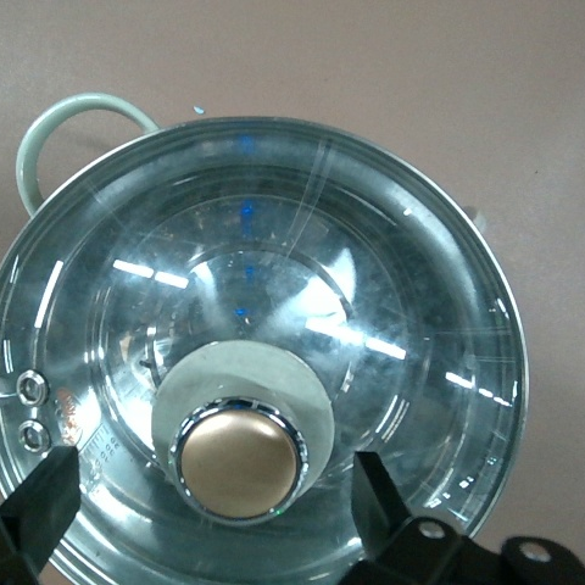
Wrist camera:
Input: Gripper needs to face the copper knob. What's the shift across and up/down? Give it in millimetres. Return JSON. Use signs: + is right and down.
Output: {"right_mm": 9, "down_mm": -12}
